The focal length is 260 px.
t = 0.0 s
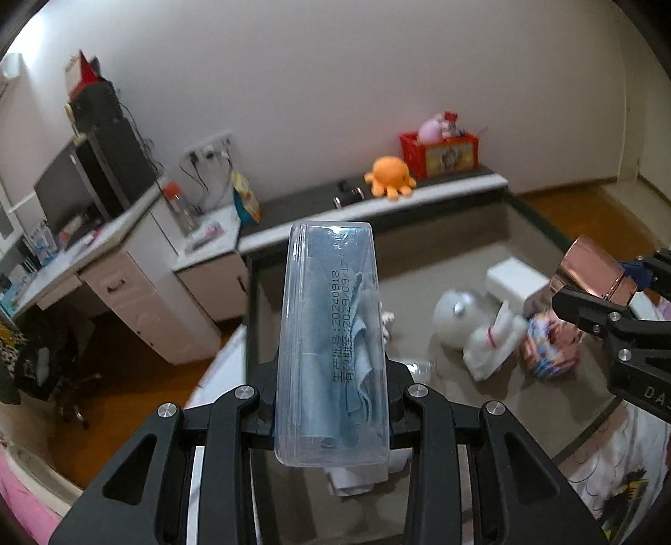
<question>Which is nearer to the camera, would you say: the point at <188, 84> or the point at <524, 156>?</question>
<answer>point at <188, 84></answer>
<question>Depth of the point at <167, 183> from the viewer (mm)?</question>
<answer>945</answer>
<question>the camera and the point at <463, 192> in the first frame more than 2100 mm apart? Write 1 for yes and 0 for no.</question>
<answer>0</answer>
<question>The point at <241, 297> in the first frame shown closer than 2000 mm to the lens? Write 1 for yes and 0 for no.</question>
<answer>1</answer>
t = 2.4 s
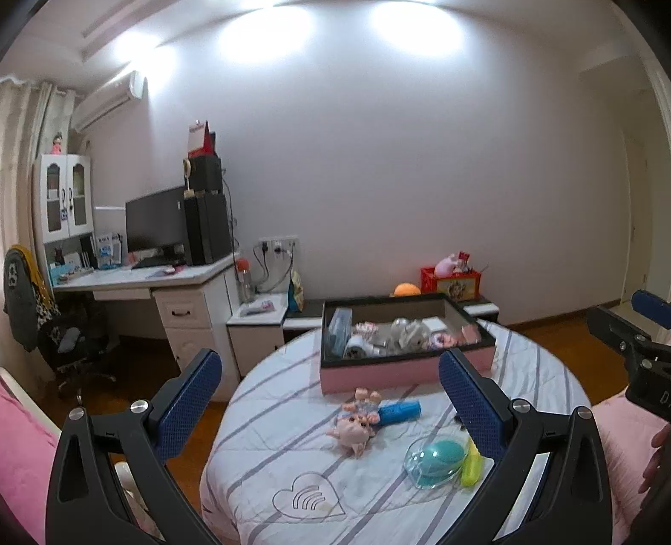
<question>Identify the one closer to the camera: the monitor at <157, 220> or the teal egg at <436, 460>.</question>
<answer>teal egg</answer>
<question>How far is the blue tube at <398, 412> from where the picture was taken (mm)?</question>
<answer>290</answer>
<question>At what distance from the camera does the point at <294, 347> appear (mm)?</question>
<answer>487</answer>
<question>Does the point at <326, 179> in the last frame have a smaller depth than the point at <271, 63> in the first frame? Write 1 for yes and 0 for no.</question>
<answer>0</answer>
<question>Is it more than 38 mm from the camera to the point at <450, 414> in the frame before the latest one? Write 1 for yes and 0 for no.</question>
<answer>1</answer>
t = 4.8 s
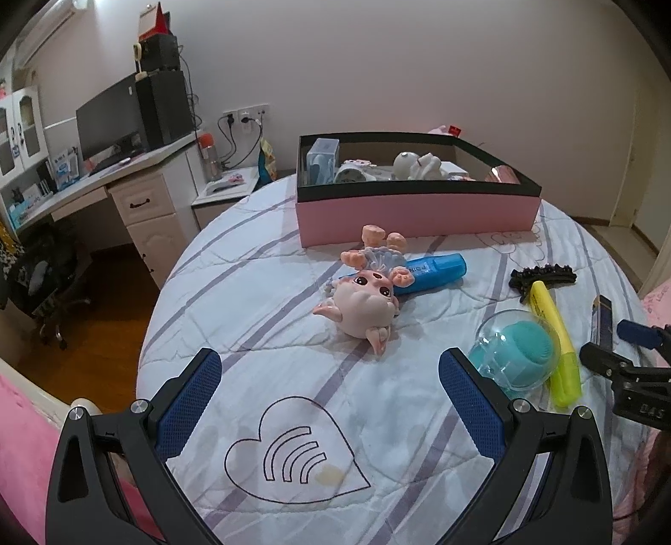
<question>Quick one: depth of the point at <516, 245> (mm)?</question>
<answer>230</answer>
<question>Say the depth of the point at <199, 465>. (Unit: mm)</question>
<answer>94</answer>
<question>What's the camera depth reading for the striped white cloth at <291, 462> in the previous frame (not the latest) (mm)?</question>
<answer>229</answer>
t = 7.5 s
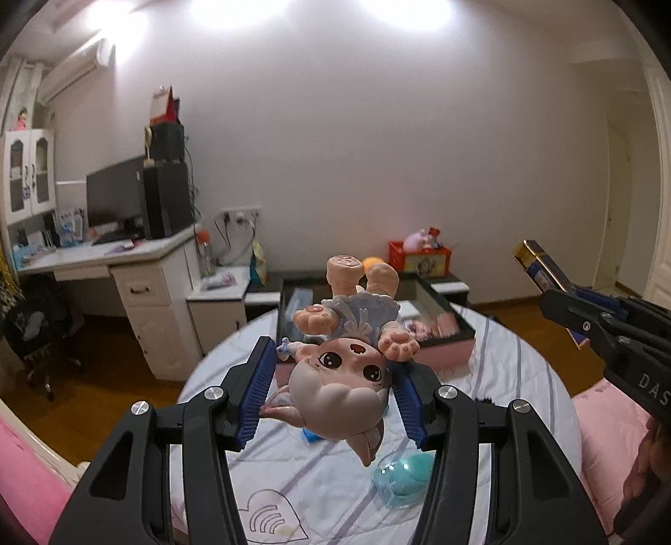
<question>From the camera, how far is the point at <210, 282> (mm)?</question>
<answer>1253</answer>
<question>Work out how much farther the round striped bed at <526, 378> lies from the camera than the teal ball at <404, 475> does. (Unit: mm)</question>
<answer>116</answer>
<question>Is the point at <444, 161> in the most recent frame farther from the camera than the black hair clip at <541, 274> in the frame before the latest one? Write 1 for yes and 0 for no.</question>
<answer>1</answer>
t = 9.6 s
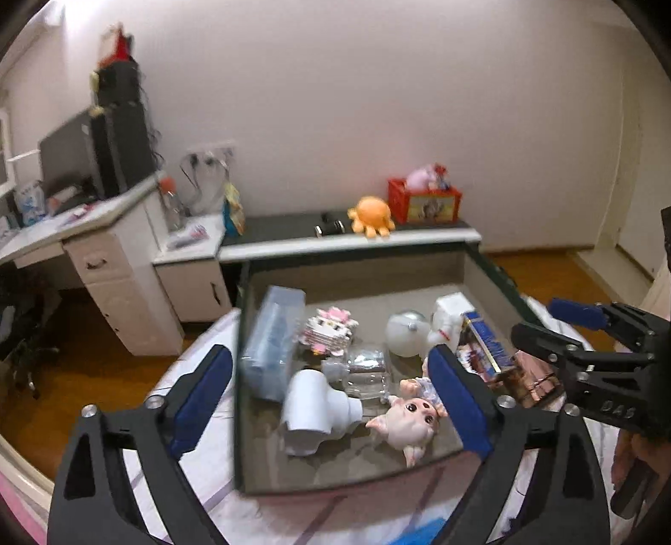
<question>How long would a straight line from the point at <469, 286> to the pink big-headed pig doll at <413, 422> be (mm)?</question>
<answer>212</answer>
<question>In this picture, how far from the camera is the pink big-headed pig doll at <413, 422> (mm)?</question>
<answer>153</answer>
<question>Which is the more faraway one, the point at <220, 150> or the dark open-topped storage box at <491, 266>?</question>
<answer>point at <220, 150></answer>
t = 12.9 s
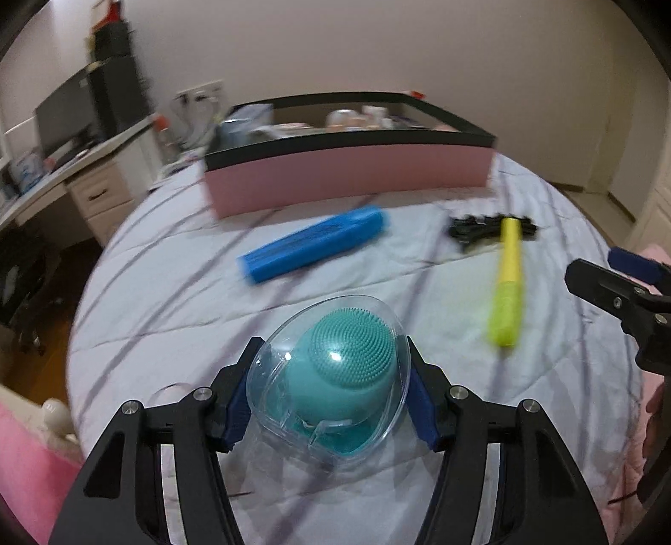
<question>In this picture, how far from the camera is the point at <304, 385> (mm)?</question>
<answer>84</answer>
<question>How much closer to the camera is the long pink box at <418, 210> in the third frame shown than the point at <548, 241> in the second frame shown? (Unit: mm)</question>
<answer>1274</answer>
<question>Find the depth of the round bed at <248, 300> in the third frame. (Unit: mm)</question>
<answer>186</answer>
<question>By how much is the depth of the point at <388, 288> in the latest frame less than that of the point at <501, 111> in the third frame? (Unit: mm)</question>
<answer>998</answer>
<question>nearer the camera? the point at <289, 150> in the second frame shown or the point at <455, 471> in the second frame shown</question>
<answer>point at <455, 471> in the second frame shown</answer>
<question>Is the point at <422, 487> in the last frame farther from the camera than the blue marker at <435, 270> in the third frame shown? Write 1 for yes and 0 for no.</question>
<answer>0</answer>
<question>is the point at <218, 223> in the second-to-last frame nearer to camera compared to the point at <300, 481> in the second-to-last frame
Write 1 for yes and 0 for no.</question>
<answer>0</answer>
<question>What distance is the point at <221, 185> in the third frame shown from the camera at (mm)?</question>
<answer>1066</answer>
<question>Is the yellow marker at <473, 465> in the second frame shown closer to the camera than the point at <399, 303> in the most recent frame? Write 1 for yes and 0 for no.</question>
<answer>0</answer>
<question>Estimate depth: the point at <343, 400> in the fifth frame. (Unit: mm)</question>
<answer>169</answer>
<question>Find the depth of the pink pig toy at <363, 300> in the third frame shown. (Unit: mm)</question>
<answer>147</answer>
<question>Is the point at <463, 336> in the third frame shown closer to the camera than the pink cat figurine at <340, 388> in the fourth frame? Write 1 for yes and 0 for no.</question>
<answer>0</answer>
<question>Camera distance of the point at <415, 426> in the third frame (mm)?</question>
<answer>113</answer>
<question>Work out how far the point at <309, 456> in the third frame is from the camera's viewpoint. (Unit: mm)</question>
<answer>103</answer>
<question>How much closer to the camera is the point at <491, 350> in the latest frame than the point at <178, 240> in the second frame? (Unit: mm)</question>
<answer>1226</answer>
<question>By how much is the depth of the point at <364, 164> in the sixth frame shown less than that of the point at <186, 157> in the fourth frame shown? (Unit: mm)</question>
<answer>1005</answer>
